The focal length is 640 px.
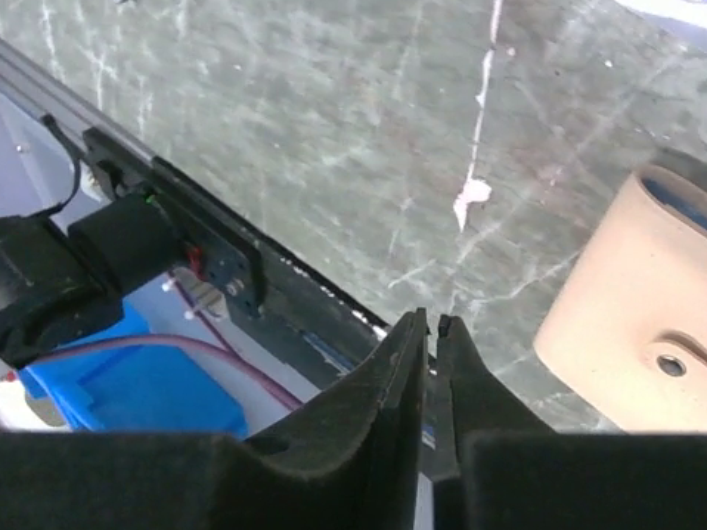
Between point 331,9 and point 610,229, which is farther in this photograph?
point 331,9

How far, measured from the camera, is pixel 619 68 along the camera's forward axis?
0.186 metres

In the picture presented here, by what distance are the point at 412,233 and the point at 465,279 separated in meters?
0.034

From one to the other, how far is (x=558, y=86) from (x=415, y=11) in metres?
0.063

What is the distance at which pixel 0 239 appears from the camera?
0.429 metres

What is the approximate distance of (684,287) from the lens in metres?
0.189

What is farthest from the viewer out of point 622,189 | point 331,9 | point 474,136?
point 331,9

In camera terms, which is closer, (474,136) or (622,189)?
(622,189)

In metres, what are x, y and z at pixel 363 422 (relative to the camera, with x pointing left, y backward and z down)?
(-0.002, -0.082, 0.020)

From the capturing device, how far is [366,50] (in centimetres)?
26.5

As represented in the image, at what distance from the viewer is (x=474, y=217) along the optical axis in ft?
0.892

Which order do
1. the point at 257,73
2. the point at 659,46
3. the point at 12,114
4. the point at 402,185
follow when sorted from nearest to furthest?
1. the point at 659,46
2. the point at 402,185
3. the point at 257,73
4. the point at 12,114

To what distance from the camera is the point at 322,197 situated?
0.353m

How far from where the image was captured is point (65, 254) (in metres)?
0.444

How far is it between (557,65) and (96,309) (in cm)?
35.4

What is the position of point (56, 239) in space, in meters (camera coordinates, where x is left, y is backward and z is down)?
(0.189, -0.449, -0.017)

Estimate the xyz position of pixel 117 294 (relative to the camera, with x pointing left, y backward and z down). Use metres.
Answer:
(0.157, -0.464, 0.019)

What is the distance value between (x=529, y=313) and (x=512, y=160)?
0.254 ft

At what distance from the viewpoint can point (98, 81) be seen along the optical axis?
487mm

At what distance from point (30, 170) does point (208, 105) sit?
42.2 centimetres

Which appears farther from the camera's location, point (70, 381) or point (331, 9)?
point (70, 381)

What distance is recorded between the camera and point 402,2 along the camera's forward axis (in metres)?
0.236
